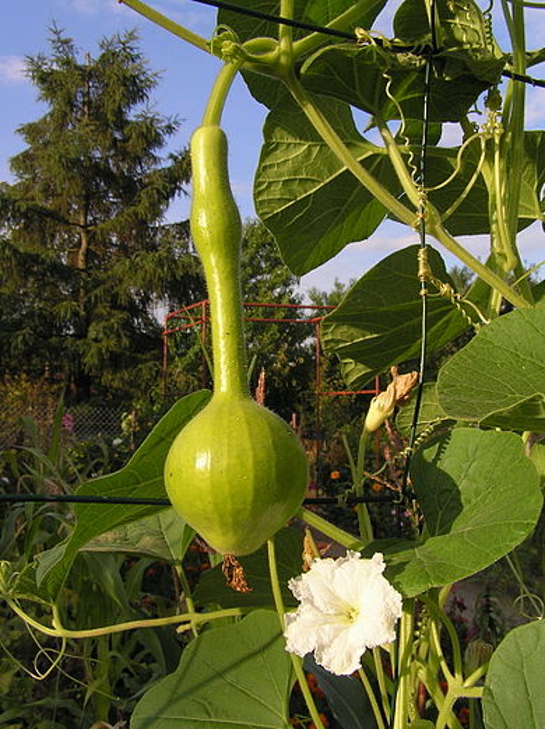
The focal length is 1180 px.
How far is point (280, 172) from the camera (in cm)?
123.4
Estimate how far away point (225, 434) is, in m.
0.83
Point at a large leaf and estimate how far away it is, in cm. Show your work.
Pixel: (120, 486)
Opposite edges: (41, 581), (207, 392)
Size in pixels = √((207 - 41)² + (581 - 392)²) = 252 px
Actual size ≈ 21.5 cm
Depth = focal length × actual size / size in pixels = 1180 × 21.5 / 252 = 100.7 cm
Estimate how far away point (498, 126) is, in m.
1.15
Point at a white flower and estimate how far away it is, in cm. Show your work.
Pixel: (343, 612)
Opposite edges: (303, 655), (383, 558)
Size in pixels = √((383 - 303)² + (655 - 558)²) = 126 px
Actual size ≈ 9.7 cm
Depth = focal length × actual size / size in pixels = 1180 × 9.7 / 126 = 90.8 cm
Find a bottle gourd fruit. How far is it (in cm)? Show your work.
Pixel: (232, 431)
Opposite edges: (207, 125), (241, 553)
Size in pixels = √((241 - 207)² + (553 - 125)²) = 429 px
Actual size ≈ 30.4 cm
Depth = focal length × actual size / size in pixels = 1180 × 30.4 / 429 = 83.6 cm
